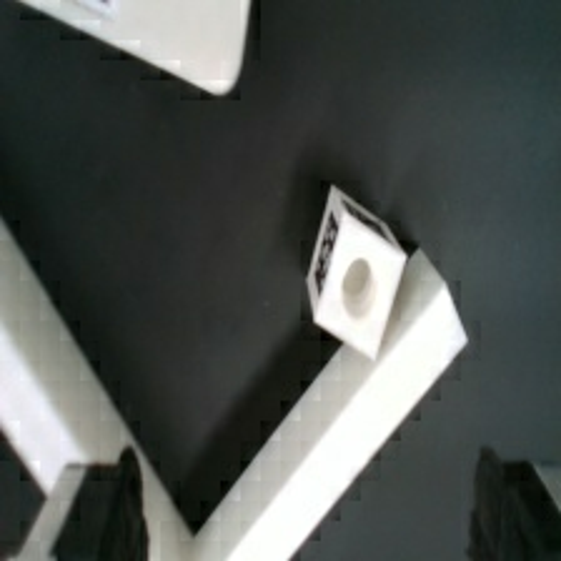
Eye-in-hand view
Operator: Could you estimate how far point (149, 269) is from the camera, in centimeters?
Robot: Approximately 19.3 cm.
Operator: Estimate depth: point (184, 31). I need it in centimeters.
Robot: Approximately 15.2 cm.
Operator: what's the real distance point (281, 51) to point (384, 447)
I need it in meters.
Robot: Approximately 0.131 m.
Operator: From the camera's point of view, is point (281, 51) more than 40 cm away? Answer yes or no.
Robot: No.
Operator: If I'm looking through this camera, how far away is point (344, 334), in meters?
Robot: Approximately 0.174 m.
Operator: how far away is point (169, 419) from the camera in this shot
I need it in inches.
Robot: Approximately 8.2 in.
